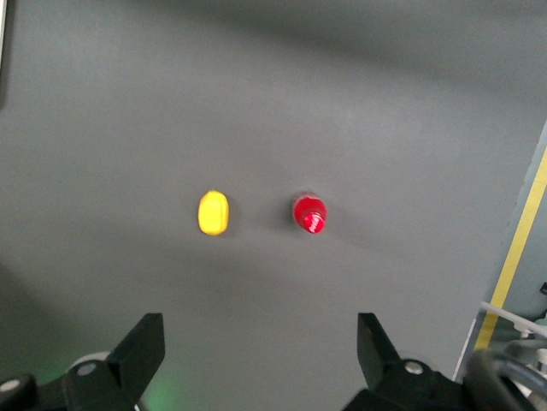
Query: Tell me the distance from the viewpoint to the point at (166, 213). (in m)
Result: 0.615 meters
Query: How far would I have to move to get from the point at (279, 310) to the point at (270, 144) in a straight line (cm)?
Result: 31.8 centimeters
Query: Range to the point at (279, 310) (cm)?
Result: 64.1 centimeters
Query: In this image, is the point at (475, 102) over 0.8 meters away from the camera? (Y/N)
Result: N
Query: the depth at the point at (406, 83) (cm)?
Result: 57.6 centimeters
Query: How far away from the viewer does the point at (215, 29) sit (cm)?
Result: 56.7 centimeters
